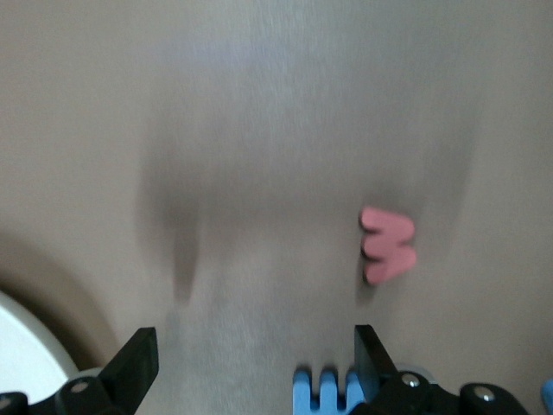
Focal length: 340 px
Operator: Using depth, how far is the point at x=136, y=201 from the point at x=503, y=162? Round it.
Robot: 0.18 m
Operator: Could you check if the point at x=14, y=268 is closer to the camera than 0.1 m? (Y/N)
Robot: N
Operator: quick q: the point at x=295, y=57 under 0.08 m from the cam? (Y/N)
Robot: N
Operator: From where this photo was taken, how far away is the point at x=189, y=105? Round it.
Robot: 0.16 m
Operator: Tell me the distance from the viewpoint to the point at x=213, y=322. Round it.
Robot: 0.17 m
Operator: distance from camera to the point at x=136, y=201? Round it.
Robot: 0.17 m
